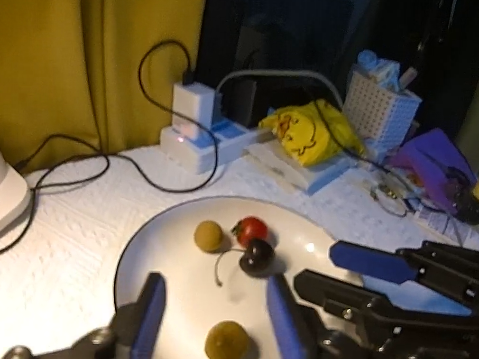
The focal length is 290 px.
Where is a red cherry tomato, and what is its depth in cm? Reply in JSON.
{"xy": [251, 227], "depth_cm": 22.9}
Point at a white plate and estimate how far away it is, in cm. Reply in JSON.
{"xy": [161, 246], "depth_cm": 21.7}
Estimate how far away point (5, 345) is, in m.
0.15
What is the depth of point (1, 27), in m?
0.16
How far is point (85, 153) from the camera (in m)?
0.32
